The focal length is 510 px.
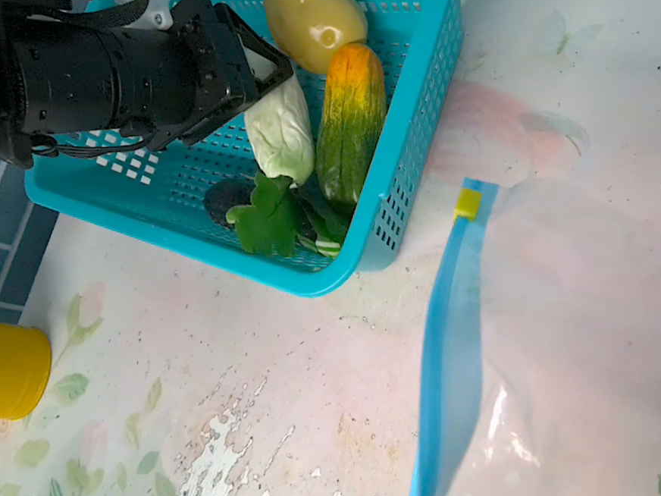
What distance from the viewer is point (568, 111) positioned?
0.343m

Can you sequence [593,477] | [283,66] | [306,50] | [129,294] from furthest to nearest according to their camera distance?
[129,294], [306,50], [283,66], [593,477]

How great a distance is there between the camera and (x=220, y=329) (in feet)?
1.541

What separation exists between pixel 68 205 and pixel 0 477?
31.9 cm

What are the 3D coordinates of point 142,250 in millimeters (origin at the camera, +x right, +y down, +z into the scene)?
(-182, 4, 554)

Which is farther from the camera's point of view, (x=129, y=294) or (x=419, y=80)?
(x=129, y=294)

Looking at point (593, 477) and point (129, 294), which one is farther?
point (129, 294)

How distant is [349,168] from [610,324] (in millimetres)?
195

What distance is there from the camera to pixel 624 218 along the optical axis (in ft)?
1.000

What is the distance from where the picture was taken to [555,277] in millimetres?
321

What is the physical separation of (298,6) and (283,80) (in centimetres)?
6.4

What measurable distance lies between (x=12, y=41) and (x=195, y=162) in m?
0.266

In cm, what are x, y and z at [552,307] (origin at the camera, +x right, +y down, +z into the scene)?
(14.6, 3.7, 31.7)

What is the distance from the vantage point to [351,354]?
0.390m

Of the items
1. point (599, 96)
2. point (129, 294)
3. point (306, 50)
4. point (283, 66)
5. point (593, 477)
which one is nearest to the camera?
point (593, 477)

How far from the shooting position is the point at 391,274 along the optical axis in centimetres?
38.8

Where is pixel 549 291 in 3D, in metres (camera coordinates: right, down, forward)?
(0.146, 0.027, 0.320)

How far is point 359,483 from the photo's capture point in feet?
1.182

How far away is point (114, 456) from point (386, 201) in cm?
35.7

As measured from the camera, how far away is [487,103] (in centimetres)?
38.0

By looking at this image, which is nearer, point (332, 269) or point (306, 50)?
point (332, 269)

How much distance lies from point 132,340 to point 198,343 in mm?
87

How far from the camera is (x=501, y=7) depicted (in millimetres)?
394
